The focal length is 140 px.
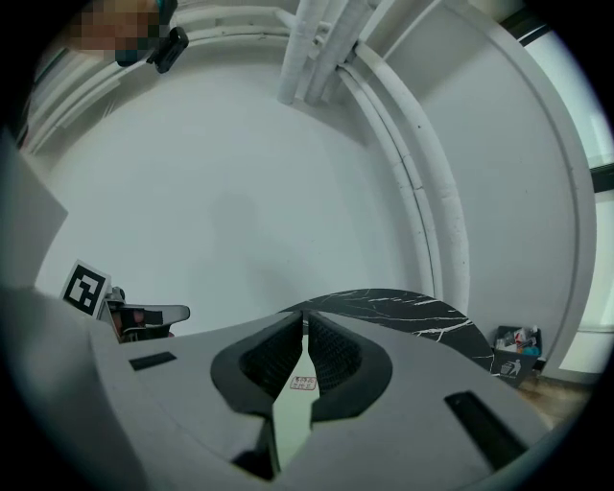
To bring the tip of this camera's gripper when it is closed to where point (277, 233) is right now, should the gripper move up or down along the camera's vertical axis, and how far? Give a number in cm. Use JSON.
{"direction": "up", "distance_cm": 10.1}

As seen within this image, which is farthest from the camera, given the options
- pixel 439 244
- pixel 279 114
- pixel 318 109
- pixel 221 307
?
pixel 318 109

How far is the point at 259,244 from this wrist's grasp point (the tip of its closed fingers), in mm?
606

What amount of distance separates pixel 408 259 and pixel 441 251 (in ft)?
1.295

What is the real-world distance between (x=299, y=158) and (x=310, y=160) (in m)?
0.063

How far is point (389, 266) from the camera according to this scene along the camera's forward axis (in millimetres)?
893

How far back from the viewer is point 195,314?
545 millimetres

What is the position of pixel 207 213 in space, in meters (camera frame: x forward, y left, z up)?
(0.604, 0.477, 0.143)

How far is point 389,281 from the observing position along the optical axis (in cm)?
88.4

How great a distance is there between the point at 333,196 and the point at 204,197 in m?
0.678

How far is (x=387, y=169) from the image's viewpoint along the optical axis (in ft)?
2.702

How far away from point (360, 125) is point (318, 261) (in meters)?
1.028

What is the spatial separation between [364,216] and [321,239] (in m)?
0.322

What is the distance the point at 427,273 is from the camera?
1.932ft

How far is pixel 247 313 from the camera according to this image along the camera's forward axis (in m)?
0.620

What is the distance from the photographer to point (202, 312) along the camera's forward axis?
1.832 ft

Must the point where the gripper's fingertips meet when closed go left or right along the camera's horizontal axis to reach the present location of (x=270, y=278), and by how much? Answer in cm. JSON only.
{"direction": "left", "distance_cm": 17.3}

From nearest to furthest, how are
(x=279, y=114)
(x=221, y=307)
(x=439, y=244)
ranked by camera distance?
1. (x=439, y=244)
2. (x=221, y=307)
3. (x=279, y=114)

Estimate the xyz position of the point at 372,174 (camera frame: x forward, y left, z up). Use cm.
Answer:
(90.4, -45.1, 48.2)

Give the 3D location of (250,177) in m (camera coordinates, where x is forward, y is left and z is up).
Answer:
(0.674, 0.289, 0.333)

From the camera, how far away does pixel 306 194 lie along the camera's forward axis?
75.3cm

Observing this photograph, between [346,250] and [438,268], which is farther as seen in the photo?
[346,250]

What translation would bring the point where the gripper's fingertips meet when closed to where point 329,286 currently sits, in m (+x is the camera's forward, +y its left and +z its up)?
(0.648, -0.124, -0.178)

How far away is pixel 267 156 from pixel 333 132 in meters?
0.503

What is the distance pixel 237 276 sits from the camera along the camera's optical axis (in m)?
0.626

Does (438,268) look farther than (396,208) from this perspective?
No

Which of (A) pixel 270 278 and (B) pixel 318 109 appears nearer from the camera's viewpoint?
(A) pixel 270 278
